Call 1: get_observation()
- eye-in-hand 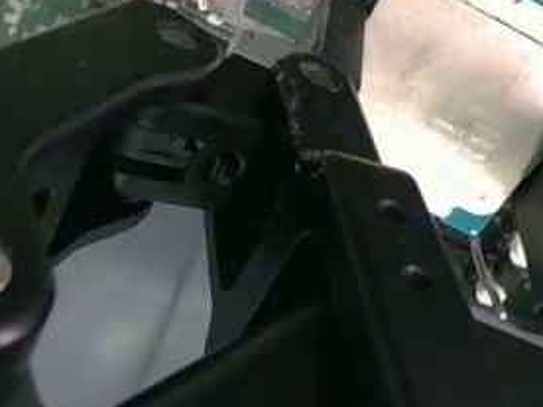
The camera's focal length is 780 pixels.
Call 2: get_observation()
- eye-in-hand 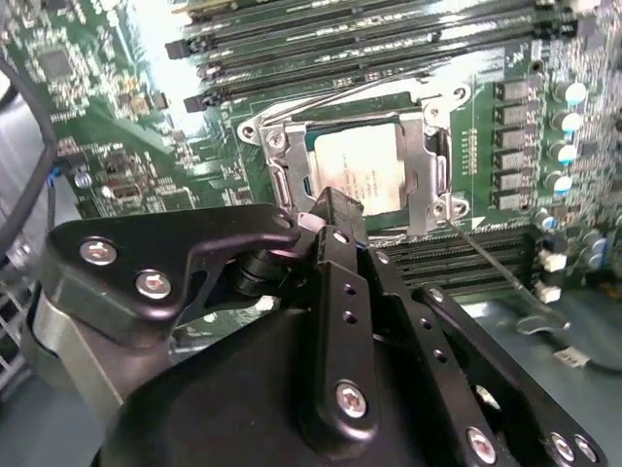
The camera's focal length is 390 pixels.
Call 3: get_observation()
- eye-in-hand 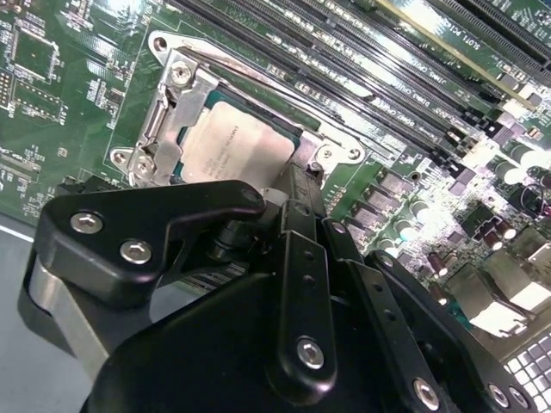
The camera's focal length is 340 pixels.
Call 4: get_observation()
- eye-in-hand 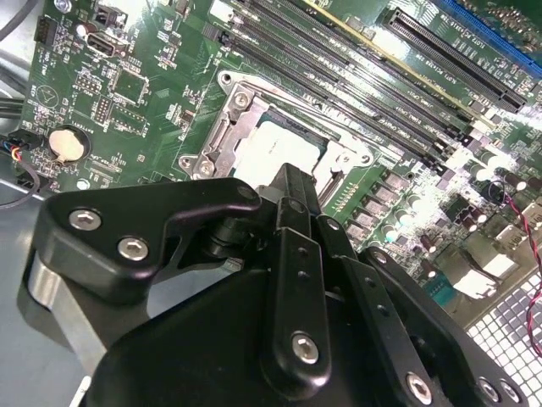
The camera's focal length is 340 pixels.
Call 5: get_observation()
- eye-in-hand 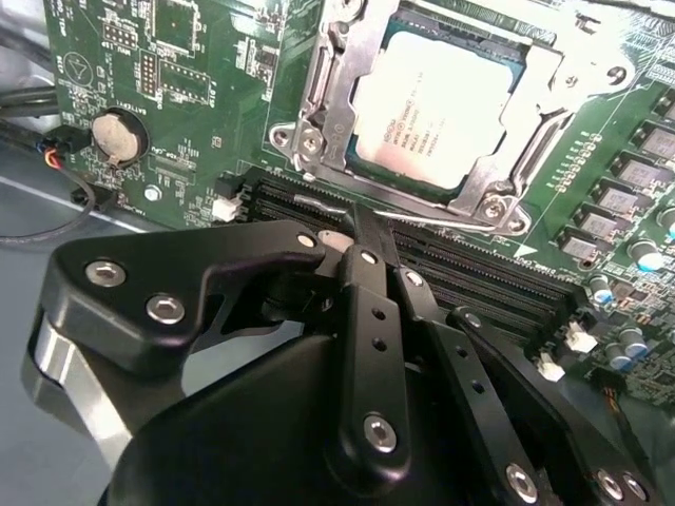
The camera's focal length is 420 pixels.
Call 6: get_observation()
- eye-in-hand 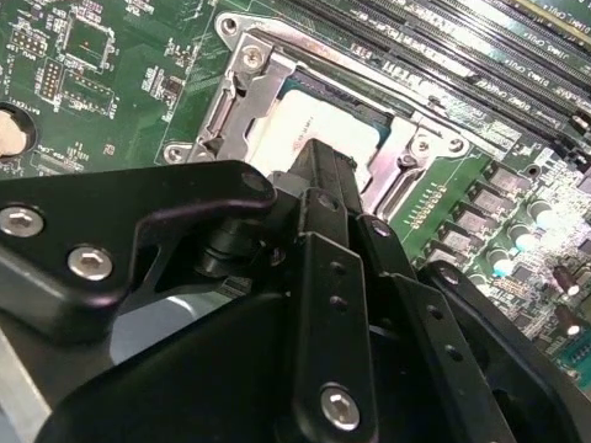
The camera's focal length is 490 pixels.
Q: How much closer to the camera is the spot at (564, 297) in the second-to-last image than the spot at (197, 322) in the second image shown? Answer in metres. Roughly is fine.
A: 0.07 meters.
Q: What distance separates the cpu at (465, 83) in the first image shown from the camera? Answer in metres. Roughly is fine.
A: 0.14 meters.
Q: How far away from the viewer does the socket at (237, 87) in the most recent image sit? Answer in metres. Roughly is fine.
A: 0.18 meters.
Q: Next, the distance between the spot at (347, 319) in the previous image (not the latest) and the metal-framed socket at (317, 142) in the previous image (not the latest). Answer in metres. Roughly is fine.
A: 0.08 meters.
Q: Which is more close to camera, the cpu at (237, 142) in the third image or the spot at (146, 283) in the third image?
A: The spot at (146, 283) in the third image.
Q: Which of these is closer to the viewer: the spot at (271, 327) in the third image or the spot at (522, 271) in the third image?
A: The spot at (271, 327) in the third image.
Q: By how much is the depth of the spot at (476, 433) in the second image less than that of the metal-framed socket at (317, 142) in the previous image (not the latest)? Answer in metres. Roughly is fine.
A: 0.08 meters.
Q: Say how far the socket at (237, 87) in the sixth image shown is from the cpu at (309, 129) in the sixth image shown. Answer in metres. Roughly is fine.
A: 0.03 meters.
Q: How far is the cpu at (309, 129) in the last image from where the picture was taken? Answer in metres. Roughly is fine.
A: 0.18 meters.
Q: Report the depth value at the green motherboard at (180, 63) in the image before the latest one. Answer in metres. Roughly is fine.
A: 0.15 meters.
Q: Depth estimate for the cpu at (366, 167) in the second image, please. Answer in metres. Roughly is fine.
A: 0.18 meters.
